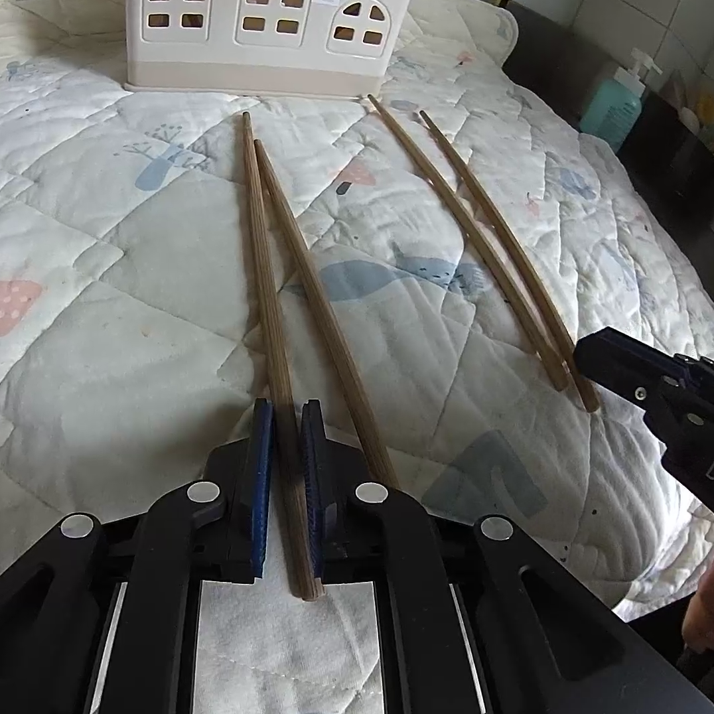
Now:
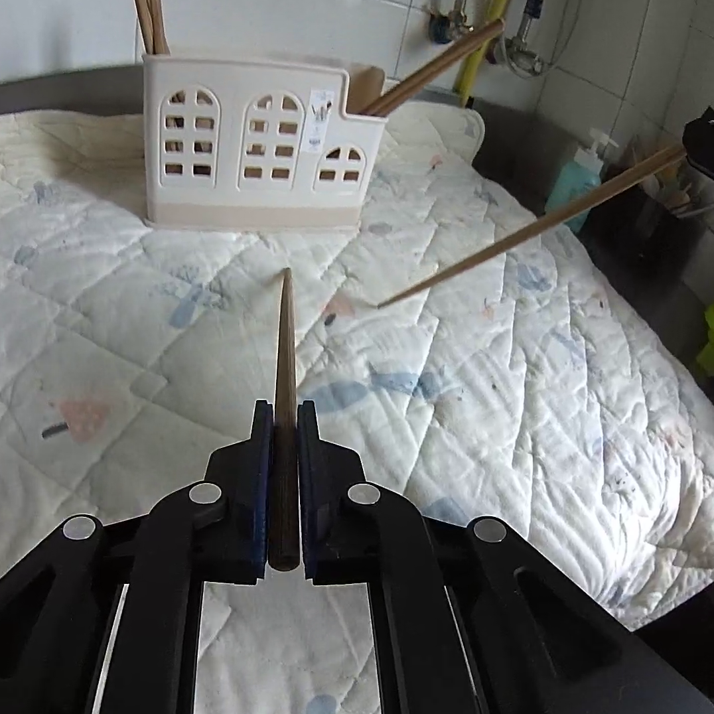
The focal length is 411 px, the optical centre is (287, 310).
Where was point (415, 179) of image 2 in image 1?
[442, 69]
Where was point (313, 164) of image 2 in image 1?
[328, 18]
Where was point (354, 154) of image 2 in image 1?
[376, 12]
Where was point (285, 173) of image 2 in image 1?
[293, 26]
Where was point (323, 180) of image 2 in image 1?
[339, 39]
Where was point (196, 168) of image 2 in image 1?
[185, 18]
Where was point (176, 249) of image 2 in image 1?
[157, 110]
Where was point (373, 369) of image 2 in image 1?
[398, 250]
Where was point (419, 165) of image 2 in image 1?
[447, 58]
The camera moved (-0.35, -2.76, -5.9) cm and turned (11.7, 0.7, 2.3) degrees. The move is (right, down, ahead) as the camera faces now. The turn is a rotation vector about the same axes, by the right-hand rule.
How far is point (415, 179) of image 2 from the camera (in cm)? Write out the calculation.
Same point in image 1: (442, 69)
Lens distortion: too large to triangulate
Estimated depth: about 49.0 cm
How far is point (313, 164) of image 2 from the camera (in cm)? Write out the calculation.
Same point in image 1: (328, 18)
Lens distortion: too large to triangulate
Estimated depth: about 31.3 cm
